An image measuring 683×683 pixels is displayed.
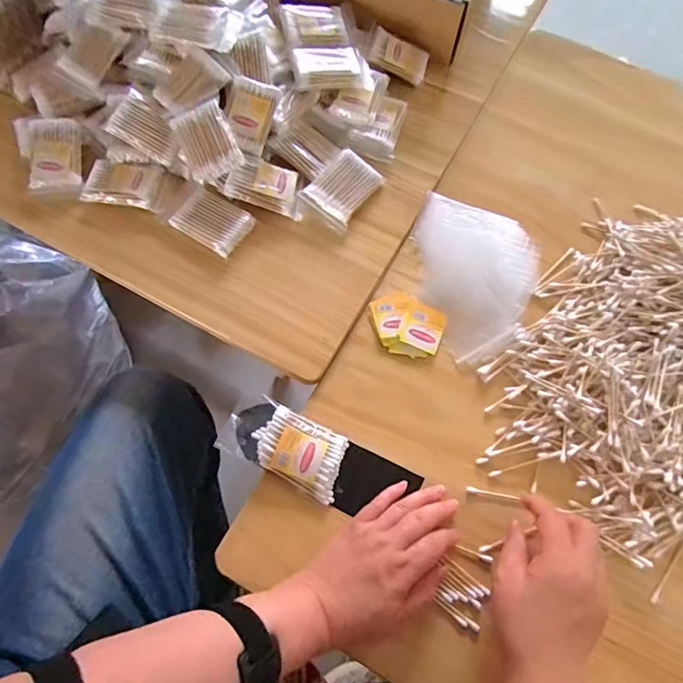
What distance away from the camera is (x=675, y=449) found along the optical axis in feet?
1.466

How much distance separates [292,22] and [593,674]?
2.375 ft

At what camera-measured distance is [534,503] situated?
0.409 m

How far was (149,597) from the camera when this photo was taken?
16.66 inches

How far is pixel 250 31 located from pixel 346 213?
9.32 inches

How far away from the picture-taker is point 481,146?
60.6 centimetres

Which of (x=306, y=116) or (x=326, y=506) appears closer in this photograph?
(x=326, y=506)

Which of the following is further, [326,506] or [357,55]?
[357,55]

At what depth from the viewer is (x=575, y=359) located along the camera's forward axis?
481mm

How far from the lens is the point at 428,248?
1.736 ft

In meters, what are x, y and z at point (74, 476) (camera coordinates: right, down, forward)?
(-0.255, 0.129, 0.467)

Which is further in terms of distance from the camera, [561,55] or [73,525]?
[561,55]

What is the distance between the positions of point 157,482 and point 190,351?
565 mm

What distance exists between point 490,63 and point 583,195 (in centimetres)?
22.2

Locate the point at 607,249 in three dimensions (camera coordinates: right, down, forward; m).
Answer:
(0.291, -0.101, 0.535)

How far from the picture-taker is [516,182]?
1.947 feet

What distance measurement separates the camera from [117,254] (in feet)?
1.900

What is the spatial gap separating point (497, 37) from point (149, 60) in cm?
45.0

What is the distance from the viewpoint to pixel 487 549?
435mm

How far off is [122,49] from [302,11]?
21.4 centimetres

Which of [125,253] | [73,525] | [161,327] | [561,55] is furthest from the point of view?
[161,327]

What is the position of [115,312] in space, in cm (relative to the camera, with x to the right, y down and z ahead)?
(-46.1, -6.0, 99.9)

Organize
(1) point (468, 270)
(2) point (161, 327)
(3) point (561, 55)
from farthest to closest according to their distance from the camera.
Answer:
(2) point (161, 327) > (3) point (561, 55) > (1) point (468, 270)
